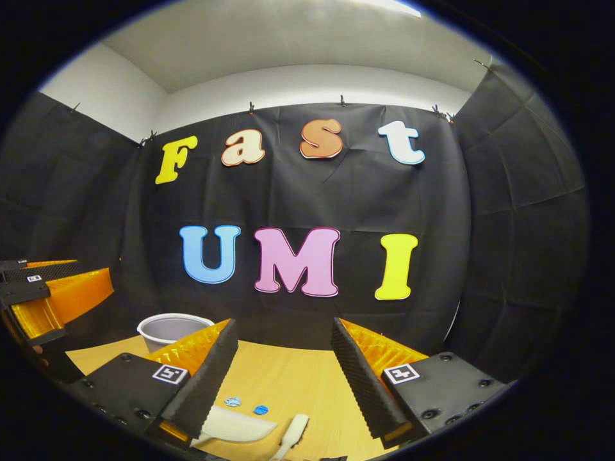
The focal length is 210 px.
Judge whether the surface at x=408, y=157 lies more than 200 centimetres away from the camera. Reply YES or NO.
NO
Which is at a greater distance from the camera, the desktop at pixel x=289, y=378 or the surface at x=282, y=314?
the surface at x=282, y=314
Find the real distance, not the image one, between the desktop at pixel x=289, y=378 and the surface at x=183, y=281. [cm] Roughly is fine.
80 centimetres
